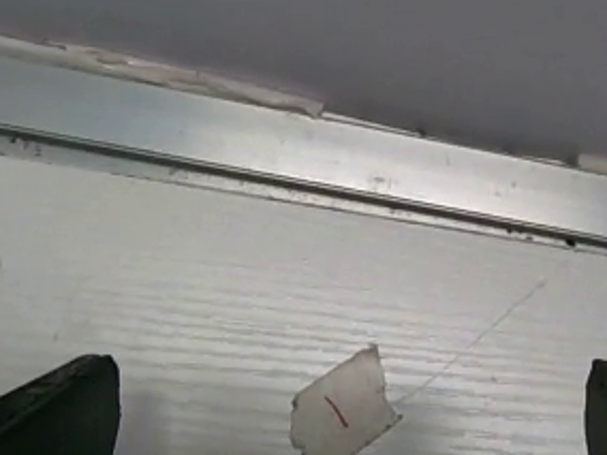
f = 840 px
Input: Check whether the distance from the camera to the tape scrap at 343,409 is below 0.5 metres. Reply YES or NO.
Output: YES.
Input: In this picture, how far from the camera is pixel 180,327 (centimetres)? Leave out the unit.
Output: 21.0
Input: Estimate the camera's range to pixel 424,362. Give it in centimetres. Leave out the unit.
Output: 21.2
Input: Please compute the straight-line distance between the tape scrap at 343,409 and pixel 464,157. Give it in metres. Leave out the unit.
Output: 0.078
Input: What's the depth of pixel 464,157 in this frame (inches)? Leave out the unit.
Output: 9.2
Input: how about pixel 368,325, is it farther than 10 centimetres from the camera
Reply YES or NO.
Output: YES.
